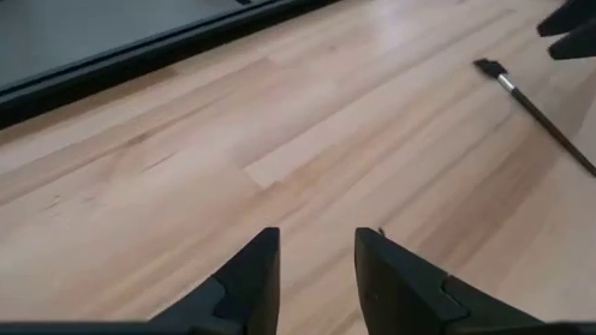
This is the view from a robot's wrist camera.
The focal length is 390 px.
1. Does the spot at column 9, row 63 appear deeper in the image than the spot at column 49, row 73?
Yes.
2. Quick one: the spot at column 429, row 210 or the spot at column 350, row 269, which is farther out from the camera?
spot at column 429, row 210
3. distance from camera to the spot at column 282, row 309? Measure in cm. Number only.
20.2
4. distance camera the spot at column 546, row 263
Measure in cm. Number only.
24.1
